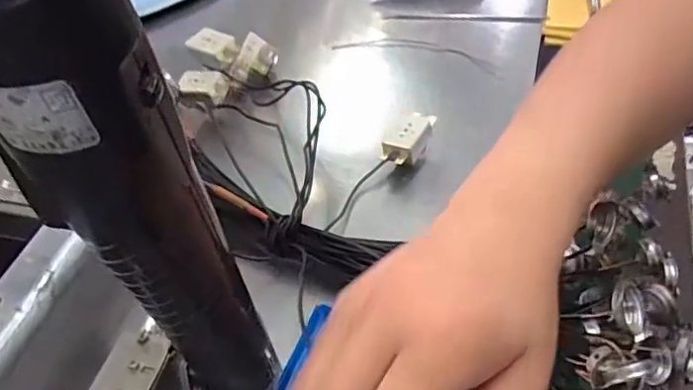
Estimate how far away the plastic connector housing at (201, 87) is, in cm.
46.2
